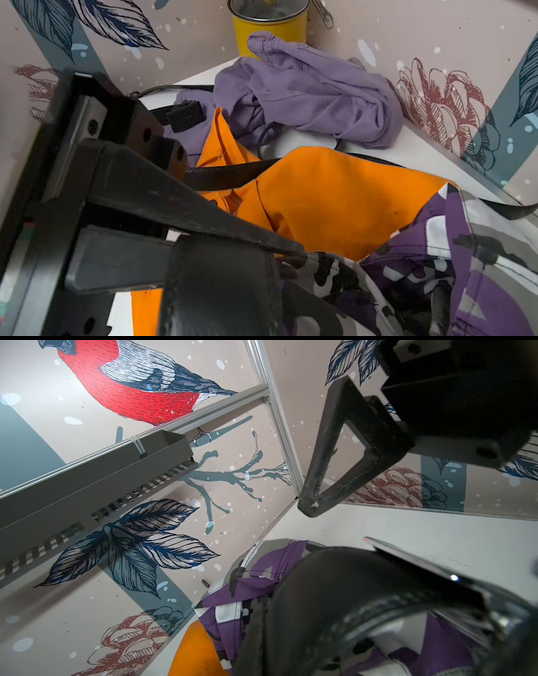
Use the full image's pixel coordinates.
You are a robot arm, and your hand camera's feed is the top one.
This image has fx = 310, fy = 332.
Less than 20 cm between the lens and the belt at (217, 326)? (Y/N) Y
Point (144, 198) from the belt at (217, 326), distance (centimetres)? Tell me briefly. I'd say 5.2 cm.
Identify whichever of point (144, 198) and point (218, 325) lies farther from the camera. Tell me briefly. Point (144, 198), it's more distant.
